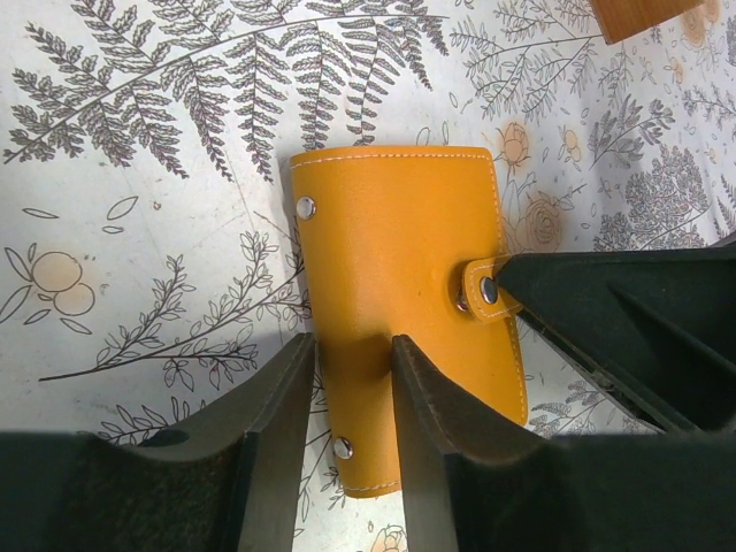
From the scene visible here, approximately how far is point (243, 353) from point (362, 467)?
5.0 cm

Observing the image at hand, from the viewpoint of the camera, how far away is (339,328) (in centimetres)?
14.7

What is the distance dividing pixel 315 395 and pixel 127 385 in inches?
2.15

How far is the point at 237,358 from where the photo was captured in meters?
0.139

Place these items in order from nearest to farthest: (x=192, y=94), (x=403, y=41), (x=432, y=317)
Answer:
(x=192, y=94)
(x=432, y=317)
(x=403, y=41)

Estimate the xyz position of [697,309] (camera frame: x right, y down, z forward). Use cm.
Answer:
(10.5, 1.1, 15.8)

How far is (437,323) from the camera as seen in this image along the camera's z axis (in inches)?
6.34

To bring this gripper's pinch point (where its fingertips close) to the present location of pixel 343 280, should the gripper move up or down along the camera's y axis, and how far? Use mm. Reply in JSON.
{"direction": "up", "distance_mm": 19}

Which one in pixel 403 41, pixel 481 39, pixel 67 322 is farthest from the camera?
pixel 481 39

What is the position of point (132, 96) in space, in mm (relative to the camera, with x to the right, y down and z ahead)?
(-62, -47, 128)

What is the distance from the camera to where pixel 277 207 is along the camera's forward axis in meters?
0.150

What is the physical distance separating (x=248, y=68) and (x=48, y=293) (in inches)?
3.31

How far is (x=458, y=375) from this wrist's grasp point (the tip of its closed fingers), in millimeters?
41

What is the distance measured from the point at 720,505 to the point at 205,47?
15.1 centimetres

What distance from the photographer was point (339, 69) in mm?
167

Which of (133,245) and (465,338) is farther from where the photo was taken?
(465,338)

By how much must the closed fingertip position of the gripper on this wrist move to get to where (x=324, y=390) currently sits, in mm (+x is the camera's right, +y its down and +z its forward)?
(-9, 15, 4)

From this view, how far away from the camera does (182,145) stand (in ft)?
0.441

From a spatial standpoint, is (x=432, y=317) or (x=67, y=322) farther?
(x=432, y=317)

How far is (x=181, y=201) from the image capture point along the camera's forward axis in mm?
133

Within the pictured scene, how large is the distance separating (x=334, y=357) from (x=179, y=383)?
44 mm

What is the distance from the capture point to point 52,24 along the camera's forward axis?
0.118m

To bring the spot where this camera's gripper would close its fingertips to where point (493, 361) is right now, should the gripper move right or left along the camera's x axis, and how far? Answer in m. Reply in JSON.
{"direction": "right", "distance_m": 0.049}

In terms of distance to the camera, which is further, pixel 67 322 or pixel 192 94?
pixel 192 94

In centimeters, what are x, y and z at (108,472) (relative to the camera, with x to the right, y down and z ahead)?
(-1.9, 1.5, 3.6)

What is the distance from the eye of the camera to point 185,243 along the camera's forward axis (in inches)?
5.25
